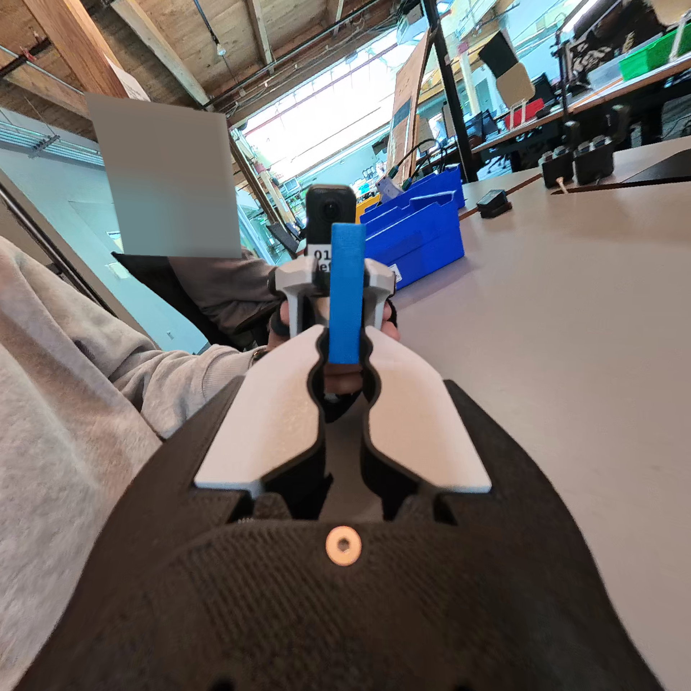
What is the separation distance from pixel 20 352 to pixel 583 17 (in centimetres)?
246.2

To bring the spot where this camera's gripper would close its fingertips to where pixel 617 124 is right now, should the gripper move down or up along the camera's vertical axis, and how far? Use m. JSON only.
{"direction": "up", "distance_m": 0.337}

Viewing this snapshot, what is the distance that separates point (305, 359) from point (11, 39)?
16.015 feet

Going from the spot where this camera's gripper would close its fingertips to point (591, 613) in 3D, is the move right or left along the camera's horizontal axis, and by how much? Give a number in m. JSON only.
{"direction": "right", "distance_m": 0.040}

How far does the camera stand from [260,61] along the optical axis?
15.933 ft

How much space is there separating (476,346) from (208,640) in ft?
0.924

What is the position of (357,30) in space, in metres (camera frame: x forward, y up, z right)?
(4.848, 5.263, 0.196)

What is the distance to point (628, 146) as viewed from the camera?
1838mm

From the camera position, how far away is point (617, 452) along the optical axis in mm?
152

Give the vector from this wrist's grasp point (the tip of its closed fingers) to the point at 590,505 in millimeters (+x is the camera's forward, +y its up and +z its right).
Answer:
(-7, -84, 118)

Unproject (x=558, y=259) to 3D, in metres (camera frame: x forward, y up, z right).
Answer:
(0.340, 0.101, 0.249)

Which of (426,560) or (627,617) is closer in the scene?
(426,560)

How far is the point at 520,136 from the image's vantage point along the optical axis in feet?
7.404

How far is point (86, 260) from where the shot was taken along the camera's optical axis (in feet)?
10.915

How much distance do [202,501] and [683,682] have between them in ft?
0.519

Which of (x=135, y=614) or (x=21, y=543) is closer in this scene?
(x=135, y=614)

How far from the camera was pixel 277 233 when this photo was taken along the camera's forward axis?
7.690ft

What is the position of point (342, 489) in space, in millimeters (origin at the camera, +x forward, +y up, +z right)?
(214, -106, -2)

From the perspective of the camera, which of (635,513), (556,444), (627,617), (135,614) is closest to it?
(135,614)

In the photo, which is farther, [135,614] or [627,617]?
[627,617]

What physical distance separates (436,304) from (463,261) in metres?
0.138

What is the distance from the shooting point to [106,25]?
2.992 meters

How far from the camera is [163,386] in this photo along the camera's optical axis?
1.163ft

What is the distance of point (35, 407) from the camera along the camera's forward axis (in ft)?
0.805

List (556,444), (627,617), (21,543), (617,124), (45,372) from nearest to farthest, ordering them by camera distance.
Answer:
1. (627,617)
2. (556,444)
3. (21,543)
4. (45,372)
5. (617,124)

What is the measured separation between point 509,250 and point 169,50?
16.641 ft

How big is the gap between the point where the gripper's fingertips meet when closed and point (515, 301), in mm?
251
